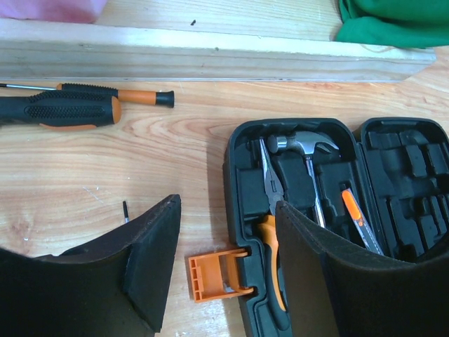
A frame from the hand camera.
If this photo were turned upside down, would the orange latch show up to the right or left of the black-and-orange screwdriver @ x=137, y=96?
left
Imagine looking back at the camera from the far side of the scene. Would the big screwdriver @ x=58, y=110 be on your right or left compared to the black-and-orange screwdriver @ x=137, y=96?
right
If the orange latch and the big screwdriver @ x=58, y=110 were packed in a box in reverse order from how the photo shows them, which side would the orange latch be on, right or left?
left
